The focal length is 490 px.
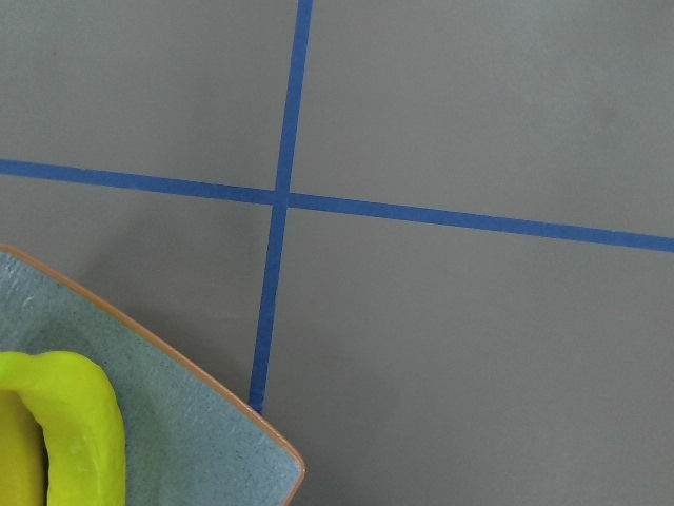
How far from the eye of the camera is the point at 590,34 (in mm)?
353

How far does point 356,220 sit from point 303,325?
7.9 cm

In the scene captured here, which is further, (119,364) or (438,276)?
(438,276)

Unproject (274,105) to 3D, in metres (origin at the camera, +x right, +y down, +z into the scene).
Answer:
(-0.043, -0.103, 0.339)

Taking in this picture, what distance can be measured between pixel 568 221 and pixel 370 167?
0.472ft

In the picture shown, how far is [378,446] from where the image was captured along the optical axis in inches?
12.75

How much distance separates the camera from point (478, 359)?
1.088 ft

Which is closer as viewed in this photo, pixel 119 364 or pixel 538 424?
pixel 119 364

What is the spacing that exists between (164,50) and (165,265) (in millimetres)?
149

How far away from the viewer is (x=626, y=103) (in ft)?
1.149

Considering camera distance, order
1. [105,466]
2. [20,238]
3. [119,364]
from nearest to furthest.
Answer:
[105,466]
[119,364]
[20,238]

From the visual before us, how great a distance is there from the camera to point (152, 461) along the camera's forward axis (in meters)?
0.275

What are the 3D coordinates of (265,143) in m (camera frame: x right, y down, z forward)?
(-0.049, -0.076, 0.336)

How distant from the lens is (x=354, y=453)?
1.058ft

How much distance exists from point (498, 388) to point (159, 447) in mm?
217

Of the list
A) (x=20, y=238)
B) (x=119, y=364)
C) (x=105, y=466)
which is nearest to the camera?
(x=105, y=466)

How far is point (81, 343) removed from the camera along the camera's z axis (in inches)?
10.79

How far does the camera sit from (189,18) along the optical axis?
34.1 cm

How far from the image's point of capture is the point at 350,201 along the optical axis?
336 millimetres

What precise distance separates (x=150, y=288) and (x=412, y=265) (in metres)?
0.177

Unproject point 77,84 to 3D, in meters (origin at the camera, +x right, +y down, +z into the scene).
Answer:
(-0.178, -0.116, 0.333)

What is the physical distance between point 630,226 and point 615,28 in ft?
0.475
